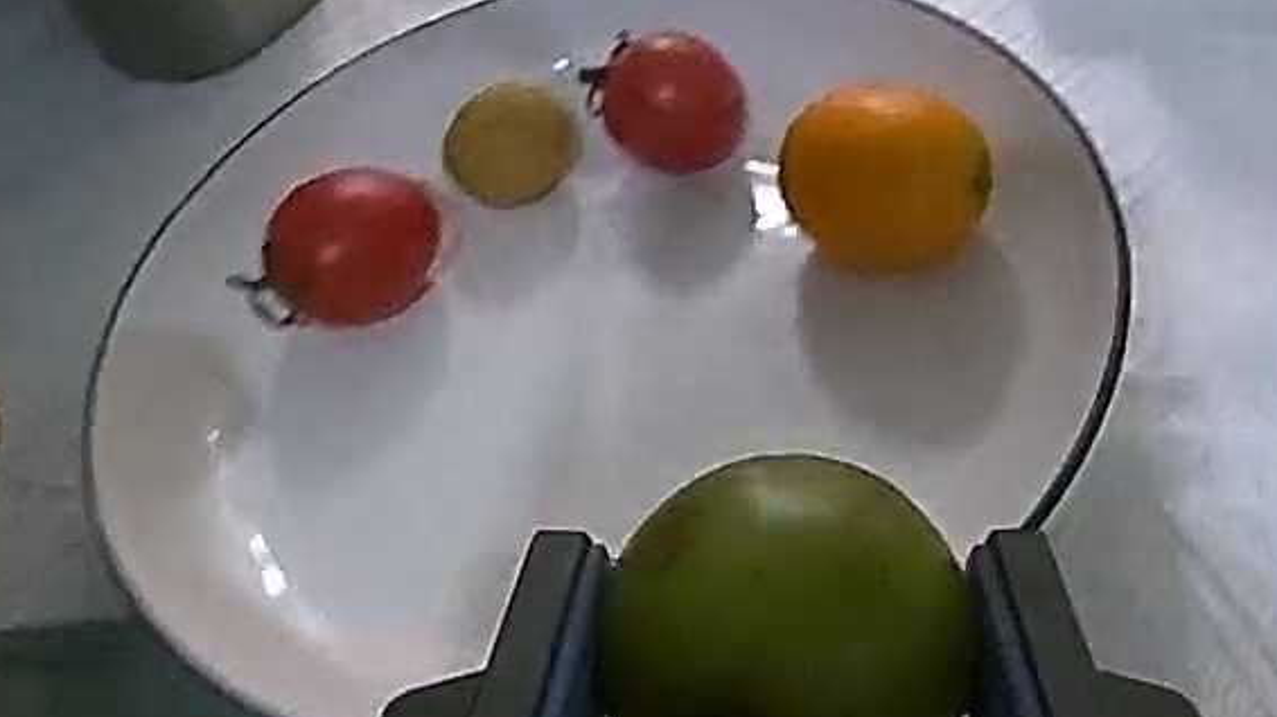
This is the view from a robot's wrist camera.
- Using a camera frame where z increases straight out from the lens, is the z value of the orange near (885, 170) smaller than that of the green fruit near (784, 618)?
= no
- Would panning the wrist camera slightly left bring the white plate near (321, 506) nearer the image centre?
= yes
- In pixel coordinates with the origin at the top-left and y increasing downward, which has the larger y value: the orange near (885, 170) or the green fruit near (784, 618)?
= the green fruit
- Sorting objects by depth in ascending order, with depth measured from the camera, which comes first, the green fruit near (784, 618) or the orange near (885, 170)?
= the green fruit
